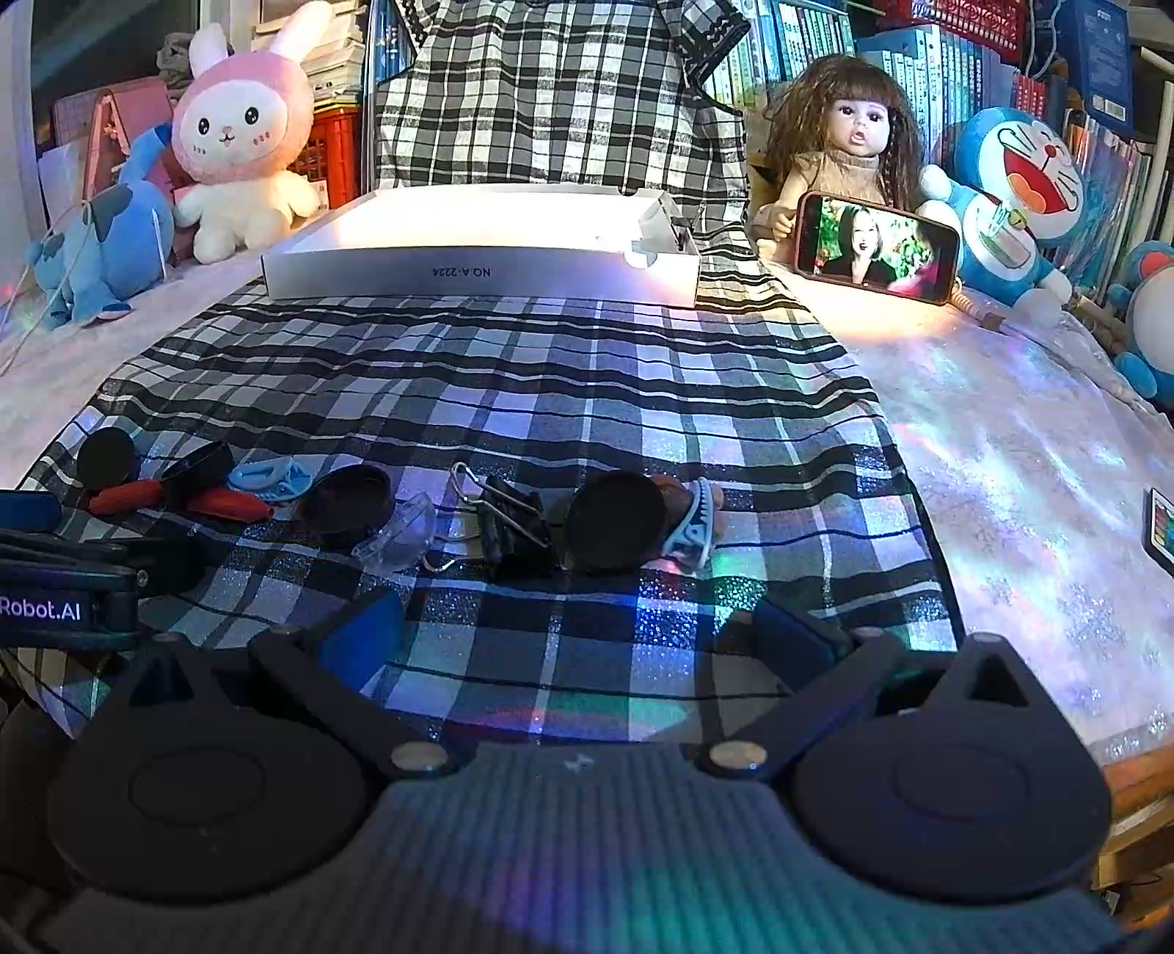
### In the actual world, the black disc at (617,511) is how far from the phone at (870,246), in cm? Just the number.
40.2

### What's the black disc at (617,511)'s width, in cm? Just the number.
3.1

### If I'm looking through this camera, how far away is the shallow white box at (344,263), in cm? Just the number.
32.3

### Range to the doll at (841,124), in cm? Just the number.
39.9

